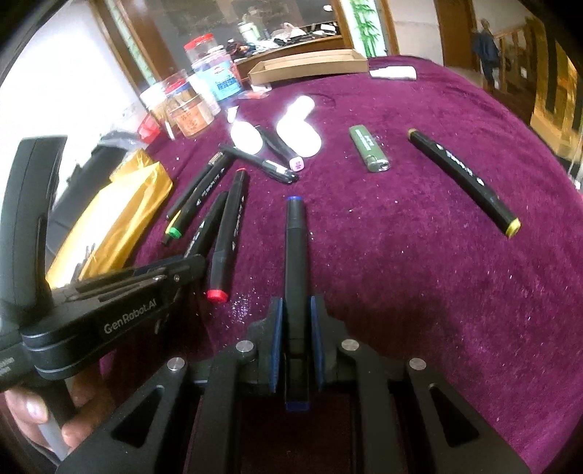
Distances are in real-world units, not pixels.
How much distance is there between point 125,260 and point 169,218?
7.5 cm

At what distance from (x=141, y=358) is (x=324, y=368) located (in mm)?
161

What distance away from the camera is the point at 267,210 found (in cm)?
19.5

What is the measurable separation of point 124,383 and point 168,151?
476mm

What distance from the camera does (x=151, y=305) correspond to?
0.084m

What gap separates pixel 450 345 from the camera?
0.296 feet

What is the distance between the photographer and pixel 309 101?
0.925 feet

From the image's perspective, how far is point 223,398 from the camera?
0.169ft

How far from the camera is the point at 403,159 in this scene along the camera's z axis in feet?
0.605

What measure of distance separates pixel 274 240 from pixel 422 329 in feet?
0.395

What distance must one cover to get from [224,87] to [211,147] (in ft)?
0.945

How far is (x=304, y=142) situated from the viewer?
0.701 feet

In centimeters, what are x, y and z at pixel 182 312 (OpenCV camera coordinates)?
(-8.7, 5.2, 15.5)

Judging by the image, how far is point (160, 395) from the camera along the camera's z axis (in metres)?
0.051

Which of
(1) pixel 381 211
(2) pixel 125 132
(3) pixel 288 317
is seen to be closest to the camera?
(3) pixel 288 317

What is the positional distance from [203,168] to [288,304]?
0.236 meters

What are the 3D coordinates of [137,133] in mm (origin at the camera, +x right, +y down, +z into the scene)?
(-965, -699, 1006)

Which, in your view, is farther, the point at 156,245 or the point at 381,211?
the point at 156,245

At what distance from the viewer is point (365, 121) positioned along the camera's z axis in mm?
247

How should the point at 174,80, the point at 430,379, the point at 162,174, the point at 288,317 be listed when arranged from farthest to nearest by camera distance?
the point at 174,80 > the point at 162,174 > the point at 288,317 > the point at 430,379

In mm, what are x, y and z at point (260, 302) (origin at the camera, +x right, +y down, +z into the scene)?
(-21, 37, 143)

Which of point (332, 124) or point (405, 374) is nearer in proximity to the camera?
point (405, 374)

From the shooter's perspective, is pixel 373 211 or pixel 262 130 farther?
pixel 262 130
